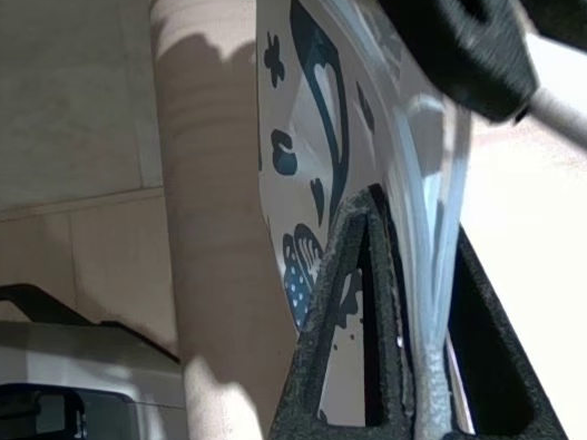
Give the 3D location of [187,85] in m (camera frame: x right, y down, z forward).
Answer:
(-0.052, -0.067, 0.363)

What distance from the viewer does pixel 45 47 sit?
55.17 inches

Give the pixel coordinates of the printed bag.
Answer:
(306, 111)

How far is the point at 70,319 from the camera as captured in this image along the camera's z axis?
850mm

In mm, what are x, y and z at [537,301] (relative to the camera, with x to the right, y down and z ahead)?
(105, 35, 304)

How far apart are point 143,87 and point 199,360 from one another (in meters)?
1.12

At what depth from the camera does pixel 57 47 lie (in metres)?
1.40

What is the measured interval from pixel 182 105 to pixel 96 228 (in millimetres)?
878

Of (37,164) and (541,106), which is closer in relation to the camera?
(541,106)

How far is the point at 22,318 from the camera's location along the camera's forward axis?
864 mm

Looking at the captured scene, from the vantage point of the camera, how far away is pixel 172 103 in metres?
0.36

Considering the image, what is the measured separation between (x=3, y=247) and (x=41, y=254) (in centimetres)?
6.4

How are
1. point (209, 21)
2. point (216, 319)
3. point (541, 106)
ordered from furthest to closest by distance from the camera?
point (209, 21) → point (216, 319) → point (541, 106)

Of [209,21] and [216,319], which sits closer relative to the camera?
[216,319]

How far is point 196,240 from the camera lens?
0.32 m

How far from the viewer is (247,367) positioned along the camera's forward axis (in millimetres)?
288

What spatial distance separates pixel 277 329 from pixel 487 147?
13.7 centimetres

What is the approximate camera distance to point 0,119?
1.31 metres
